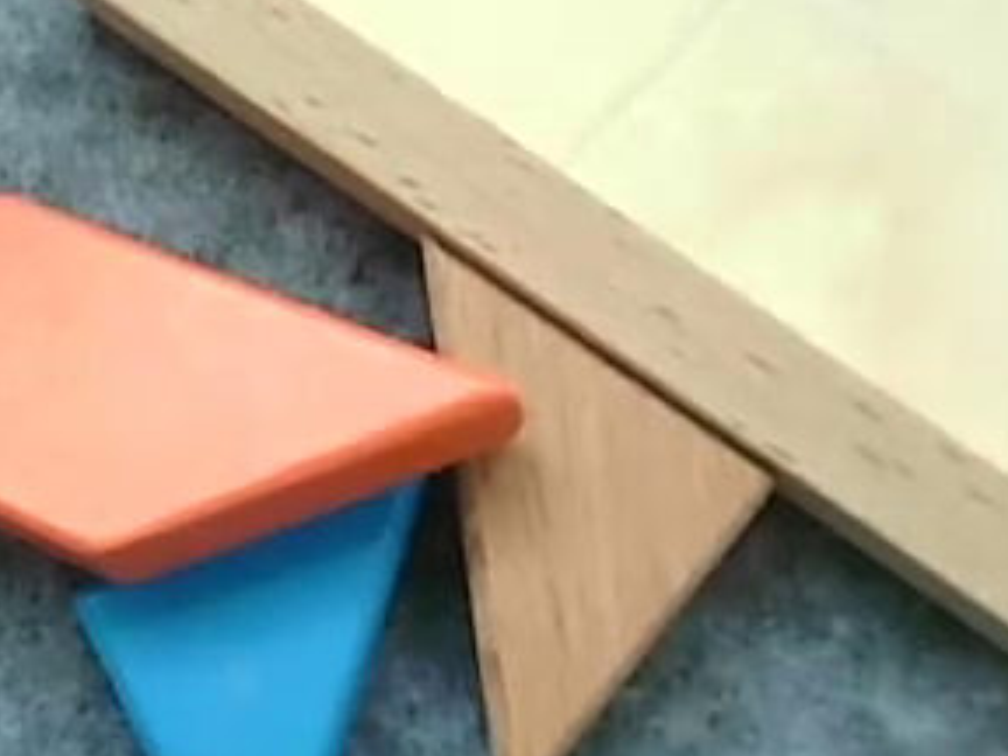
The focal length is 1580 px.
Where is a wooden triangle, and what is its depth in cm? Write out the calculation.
Pixel: (617, 502)
Endpoints: (468, 532), (766, 490)
Size in the image = √((766 − 468)² + (532 − 490)²) = 301 px
True size ≈ 2.2 cm
Depth = focal length × true size ÷ size in the image = 1580 × 2.2 ÷ 301 = 11.5 cm
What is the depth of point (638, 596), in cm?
11.9
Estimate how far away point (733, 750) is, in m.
0.13
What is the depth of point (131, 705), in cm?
12.7
